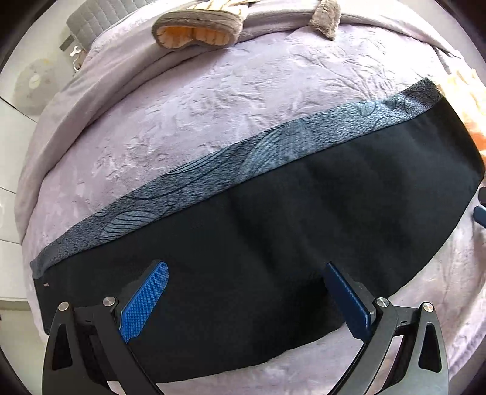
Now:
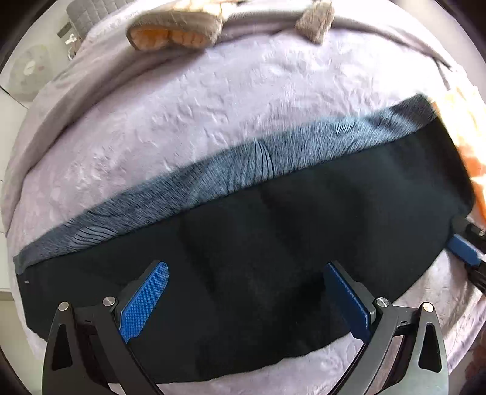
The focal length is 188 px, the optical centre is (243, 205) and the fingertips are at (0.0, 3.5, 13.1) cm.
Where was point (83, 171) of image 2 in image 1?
[114, 162]
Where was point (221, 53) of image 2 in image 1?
[245, 49]
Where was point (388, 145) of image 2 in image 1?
[405, 123]
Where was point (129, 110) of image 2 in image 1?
[161, 102]
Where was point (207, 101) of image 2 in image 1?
[243, 89]
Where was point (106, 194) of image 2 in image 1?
[143, 180]
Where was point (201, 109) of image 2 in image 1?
[239, 96]
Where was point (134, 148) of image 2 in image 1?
[173, 133]
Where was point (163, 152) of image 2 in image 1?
[205, 136]
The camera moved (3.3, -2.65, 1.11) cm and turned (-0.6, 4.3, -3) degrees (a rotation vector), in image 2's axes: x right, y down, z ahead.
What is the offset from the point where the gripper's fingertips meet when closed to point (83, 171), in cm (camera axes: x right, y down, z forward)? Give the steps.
Same point in image 1: (114, 162)
Lens distortion: large, but it has little effect on this depth
Corrected for the turn = (114, 162) rotated by (0.6, -4.3, 3) degrees = (94, 150)
Parallax in y = 150 − 171 = -21 px
Pixels from centre = 150 − 205 = -55 px
Depth = (focal length × move down − pixels from centre × move ahead) / parallax = (188 × (-2.65) − (-55) × 1.11) / (-21) = (-498.2 − (-61.05)) / (-21) = -437.15 / (-21) = 20.8 cm
Right of the camera ≈ -24.8 cm
Down from the camera ≈ -5.3 cm
From the fingertips = (right, down, depth) − fingertips = (-24.8, -5.3, 20.8) − (0.0, 3.5, 13.1) = (-24.8, -8.8, 7.7) cm
Between the fingers? no
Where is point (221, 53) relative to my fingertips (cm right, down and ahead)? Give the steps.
Same point in image 1: (245, 49)
Lens distortion: too large to triangulate
Depth by eye ≈ 19.9 cm
Right of the camera ≈ -3.0 cm
Down from the camera ≈ -21.5 cm
From the fingertips = (right, down, depth) − fingertips = (-3.0, -21.5, 19.9) − (0.0, 3.5, 13.1) = (-3.0, -25.0, 6.8) cm
Between the fingers? no
